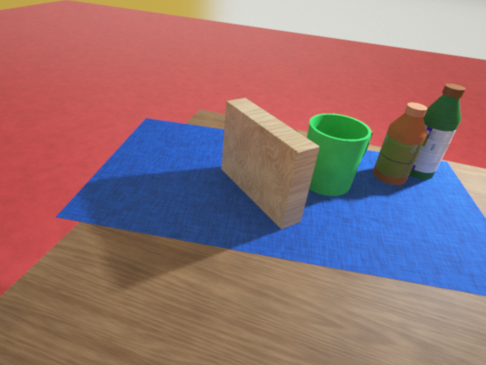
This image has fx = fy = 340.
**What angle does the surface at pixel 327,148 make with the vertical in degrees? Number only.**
2

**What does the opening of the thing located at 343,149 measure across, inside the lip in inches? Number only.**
3

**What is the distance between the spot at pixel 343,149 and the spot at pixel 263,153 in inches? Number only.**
5

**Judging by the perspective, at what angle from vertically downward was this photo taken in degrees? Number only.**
55

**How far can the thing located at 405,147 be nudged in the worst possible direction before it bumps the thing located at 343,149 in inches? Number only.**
1

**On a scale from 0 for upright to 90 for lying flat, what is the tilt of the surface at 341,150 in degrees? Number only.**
2

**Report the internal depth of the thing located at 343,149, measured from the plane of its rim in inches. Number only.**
4

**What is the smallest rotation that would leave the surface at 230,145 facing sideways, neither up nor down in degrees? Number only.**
0

